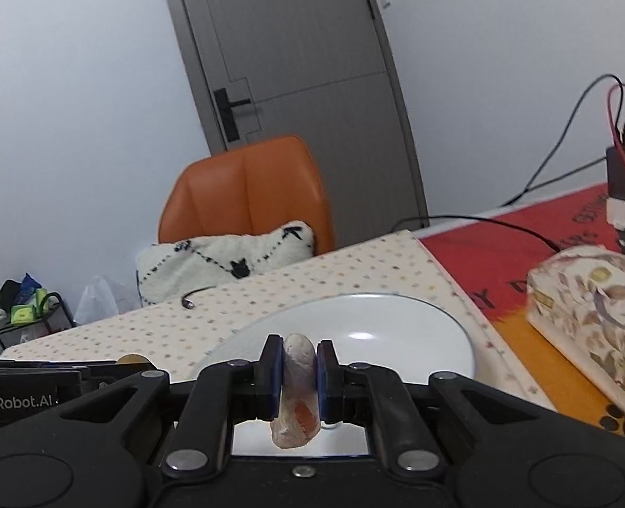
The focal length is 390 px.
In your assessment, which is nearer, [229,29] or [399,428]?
[399,428]

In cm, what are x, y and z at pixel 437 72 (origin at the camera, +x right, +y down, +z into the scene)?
(45.6, -65.6, 127.3)

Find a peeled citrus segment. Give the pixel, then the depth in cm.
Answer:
[295, 395], 11.9 cm

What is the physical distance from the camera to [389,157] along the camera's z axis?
5.865 feet

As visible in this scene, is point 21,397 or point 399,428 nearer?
point 399,428

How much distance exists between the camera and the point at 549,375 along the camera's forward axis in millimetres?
239

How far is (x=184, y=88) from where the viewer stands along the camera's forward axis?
1.58 m

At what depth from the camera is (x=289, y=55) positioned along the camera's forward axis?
158.1cm

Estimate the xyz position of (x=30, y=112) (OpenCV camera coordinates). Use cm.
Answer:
(-137.5, -69.0, 147.9)

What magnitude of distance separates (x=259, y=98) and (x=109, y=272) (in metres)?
1.11

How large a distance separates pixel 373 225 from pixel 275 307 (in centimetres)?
147.9

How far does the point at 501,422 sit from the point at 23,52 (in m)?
2.22

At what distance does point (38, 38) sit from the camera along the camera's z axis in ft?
4.48

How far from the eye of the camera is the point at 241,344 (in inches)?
13.09

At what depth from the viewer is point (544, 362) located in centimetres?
25.2

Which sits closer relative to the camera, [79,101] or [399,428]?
[399,428]

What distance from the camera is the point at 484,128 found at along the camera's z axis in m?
1.11

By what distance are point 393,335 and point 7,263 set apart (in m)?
2.21
